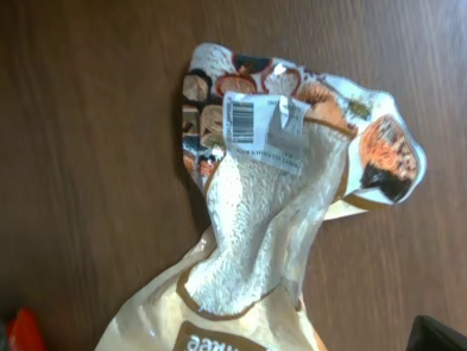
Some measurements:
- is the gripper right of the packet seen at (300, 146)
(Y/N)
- N
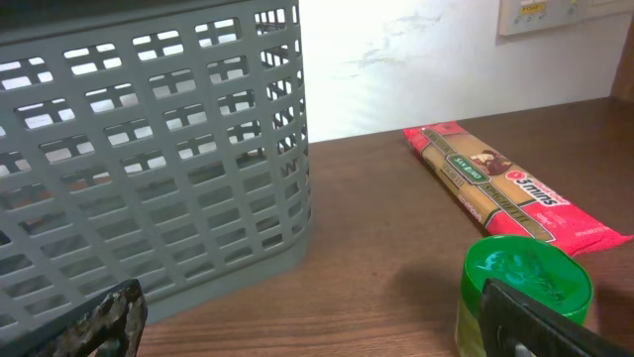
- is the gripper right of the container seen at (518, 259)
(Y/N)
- N
